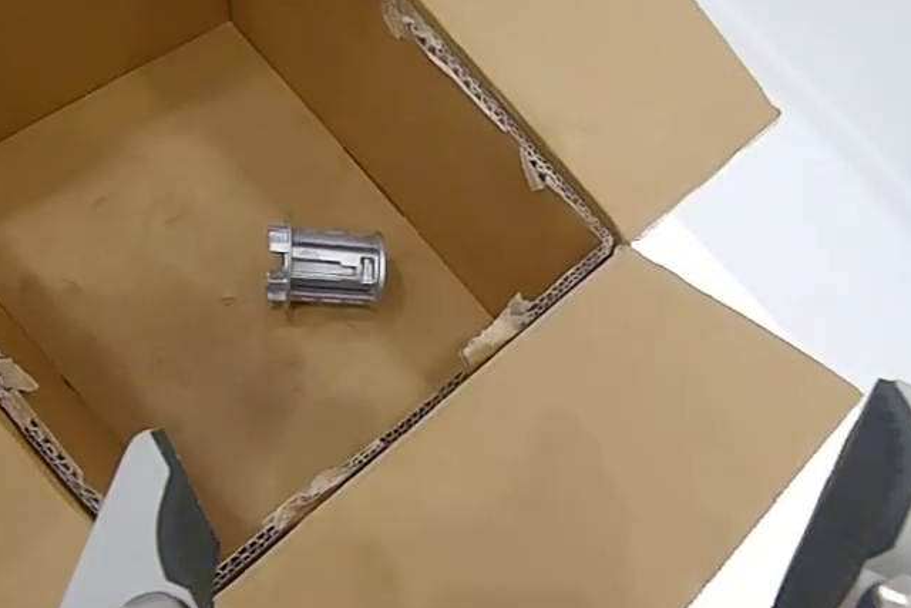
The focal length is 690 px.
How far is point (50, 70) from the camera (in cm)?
38.3
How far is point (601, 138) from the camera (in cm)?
32.3
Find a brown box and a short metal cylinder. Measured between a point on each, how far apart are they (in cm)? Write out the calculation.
Brown box: at (60, 10), depth ≈ 35.7 cm
Short metal cylinder: at (319, 266), depth ≈ 39.1 cm
Offset in the image plane ≈ 19.2 cm
Depth offset = 39.1 - 35.7 = 3.4 cm
Straight-line distance = √(offset in the image plane² + depth offset²) = √(19.2² + 3.4²) = 19.5 cm
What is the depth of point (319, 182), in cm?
44.4
